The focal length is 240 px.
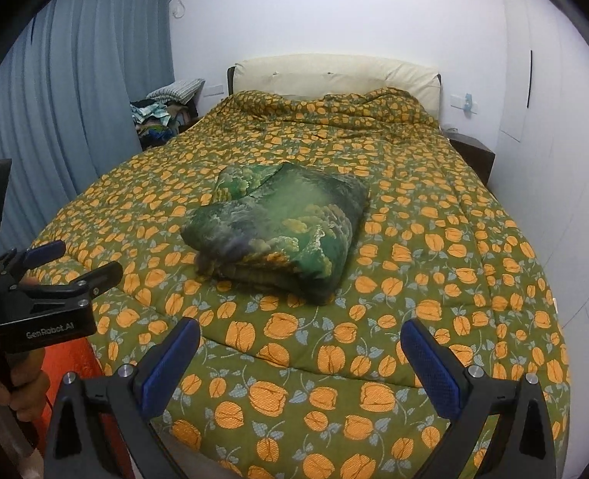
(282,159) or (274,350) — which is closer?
(274,350)

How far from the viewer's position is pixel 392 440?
19.1 centimetres

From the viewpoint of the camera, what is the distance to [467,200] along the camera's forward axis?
1.915 ft

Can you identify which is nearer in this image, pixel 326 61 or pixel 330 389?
pixel 330 389

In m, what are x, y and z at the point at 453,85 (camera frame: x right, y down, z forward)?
(1.247, -1.246, 1.258)

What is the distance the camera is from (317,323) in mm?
339

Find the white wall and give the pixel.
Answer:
(545,178)

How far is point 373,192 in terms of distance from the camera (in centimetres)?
63.8

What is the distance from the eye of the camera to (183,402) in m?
0.23

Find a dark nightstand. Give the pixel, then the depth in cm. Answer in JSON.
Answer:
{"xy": [474, 155], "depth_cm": 126.0}

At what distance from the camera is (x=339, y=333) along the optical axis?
0.32m

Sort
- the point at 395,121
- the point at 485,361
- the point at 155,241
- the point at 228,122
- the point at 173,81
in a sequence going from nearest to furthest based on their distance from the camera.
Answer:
the point at 485,361, the point at 155,241, the point at 395,121, the point at 228,122, the point at 173,81

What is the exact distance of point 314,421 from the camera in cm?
22.6

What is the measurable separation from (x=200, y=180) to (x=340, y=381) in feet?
2.40

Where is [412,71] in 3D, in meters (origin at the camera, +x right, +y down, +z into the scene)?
(0.837, -1.231, 1.234)

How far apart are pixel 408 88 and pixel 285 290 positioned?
1692 mm

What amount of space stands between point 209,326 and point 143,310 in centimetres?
14.8

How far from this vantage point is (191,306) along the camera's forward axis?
1.235 ft

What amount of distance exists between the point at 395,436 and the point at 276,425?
0.15 m
